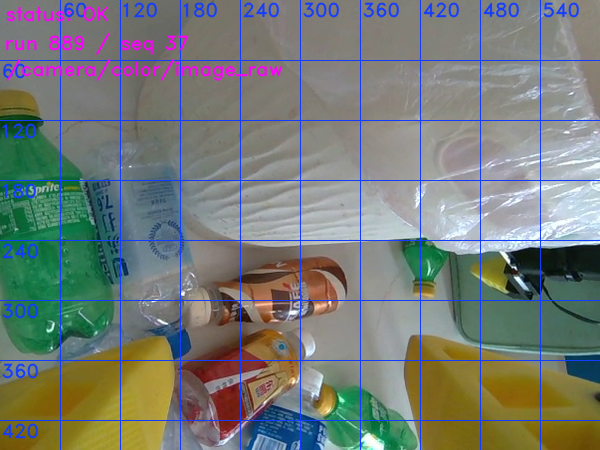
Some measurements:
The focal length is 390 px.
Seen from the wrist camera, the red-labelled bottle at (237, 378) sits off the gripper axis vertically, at 17.2cm down.
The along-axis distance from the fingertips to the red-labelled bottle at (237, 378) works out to 14.3cm.
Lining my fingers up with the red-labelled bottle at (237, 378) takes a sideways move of 3.7cm to the left.
